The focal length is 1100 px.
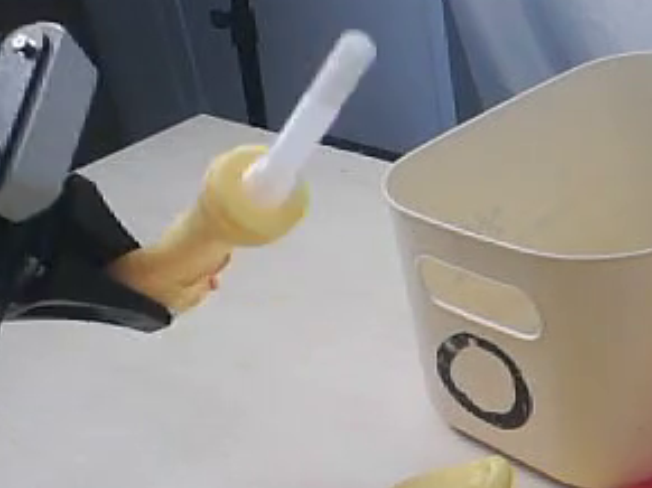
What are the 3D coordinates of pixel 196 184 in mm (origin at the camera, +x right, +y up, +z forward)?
(-118, 54, 1006)

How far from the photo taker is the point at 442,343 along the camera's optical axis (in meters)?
0.576

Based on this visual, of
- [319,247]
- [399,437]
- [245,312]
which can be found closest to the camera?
[399,437]

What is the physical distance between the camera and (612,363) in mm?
500

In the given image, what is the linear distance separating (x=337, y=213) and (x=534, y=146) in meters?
0.259

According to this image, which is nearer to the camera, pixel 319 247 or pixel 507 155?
pixel 507 155

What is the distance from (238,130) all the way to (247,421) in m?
0.510

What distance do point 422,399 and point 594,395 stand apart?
0.154m

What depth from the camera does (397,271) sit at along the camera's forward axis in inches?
31.13

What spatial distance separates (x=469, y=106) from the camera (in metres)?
1.361

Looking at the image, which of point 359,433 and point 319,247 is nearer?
point 359,433

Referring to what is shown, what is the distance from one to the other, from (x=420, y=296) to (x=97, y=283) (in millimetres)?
195

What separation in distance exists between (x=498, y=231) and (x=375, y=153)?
918mm

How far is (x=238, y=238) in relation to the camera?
42.2 centimetres

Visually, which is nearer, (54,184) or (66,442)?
(54,184)

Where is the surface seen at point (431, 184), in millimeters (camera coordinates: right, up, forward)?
(59, 33, 618)

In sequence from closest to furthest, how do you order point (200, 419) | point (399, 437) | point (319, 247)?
point (399, 437)
point (200, 419)
point (319, 247)

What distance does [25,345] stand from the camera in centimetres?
78.8

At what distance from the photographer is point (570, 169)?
690 millimetres

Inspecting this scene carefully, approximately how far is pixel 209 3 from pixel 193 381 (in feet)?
3.996

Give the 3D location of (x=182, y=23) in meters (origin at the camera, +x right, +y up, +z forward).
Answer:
(-0.245, 0.377, 1.914)

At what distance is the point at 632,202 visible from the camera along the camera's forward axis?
28.22 inches

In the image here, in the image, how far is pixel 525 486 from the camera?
0.561 m
